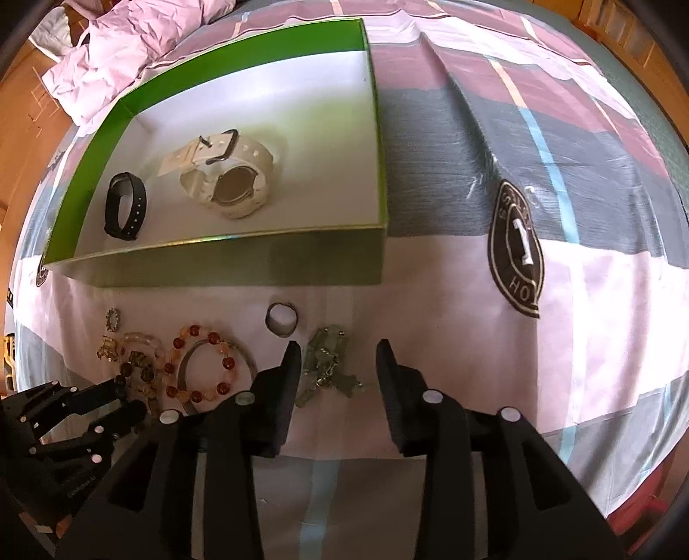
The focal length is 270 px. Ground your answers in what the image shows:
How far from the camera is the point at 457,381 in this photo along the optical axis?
0.131m

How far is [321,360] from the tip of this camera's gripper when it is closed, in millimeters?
20

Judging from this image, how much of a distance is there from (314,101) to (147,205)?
185mm

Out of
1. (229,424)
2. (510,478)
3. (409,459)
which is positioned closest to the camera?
(510,478)

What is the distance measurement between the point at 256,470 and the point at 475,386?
14.2 centimetres

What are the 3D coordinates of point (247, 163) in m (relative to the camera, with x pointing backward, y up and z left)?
(-0.133, 0.067, 0.052)

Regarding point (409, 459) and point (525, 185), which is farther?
point (525, 185)

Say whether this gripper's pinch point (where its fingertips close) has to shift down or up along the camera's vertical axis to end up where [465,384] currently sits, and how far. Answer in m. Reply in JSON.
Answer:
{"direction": "down", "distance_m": 0.022}

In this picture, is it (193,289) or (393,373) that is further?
(193,289)

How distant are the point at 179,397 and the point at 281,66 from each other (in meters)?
0.282

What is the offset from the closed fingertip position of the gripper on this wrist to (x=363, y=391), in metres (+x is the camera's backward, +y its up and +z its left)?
(-0.008, -0.024, -0.012)

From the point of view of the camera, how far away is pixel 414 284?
0.149m

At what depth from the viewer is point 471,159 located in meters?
0.163

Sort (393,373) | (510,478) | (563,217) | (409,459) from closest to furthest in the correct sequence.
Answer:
(510,478) < (393,373) < (409,459) < (563,217)

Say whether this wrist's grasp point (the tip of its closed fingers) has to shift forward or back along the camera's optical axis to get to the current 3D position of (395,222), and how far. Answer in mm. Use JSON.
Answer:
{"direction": "forward", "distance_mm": 31}

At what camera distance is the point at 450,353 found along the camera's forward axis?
136mm

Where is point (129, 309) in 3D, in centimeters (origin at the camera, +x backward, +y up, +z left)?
(-17.0, -2.4, 17.6)

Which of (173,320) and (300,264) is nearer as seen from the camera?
(300,264)

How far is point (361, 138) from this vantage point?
18.1 centimetres

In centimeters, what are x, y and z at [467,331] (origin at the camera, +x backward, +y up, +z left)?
(-13.8, -2.9, -7.3)

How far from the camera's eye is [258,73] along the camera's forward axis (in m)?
0.184

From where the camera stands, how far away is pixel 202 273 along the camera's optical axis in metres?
0.133

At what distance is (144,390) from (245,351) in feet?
0.329

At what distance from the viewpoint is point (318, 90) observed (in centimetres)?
20.5

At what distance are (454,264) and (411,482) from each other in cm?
13.4

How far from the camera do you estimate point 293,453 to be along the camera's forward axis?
131mm

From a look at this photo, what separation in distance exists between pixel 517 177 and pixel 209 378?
261 millimetres
